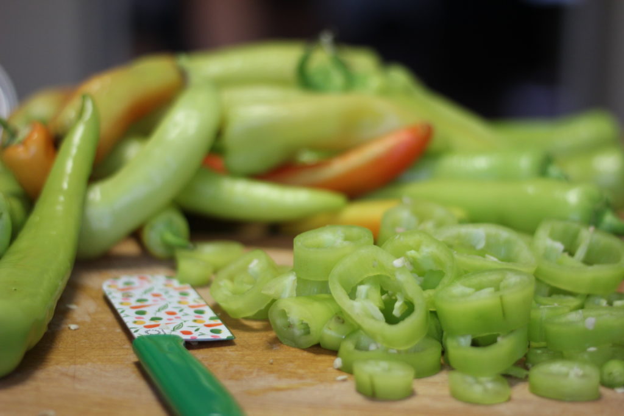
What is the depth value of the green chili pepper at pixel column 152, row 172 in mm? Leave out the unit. 517
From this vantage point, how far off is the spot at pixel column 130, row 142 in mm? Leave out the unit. 558
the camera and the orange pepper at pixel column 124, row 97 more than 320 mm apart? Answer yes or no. yes
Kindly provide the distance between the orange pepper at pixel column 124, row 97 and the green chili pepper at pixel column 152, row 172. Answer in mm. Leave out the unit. 59
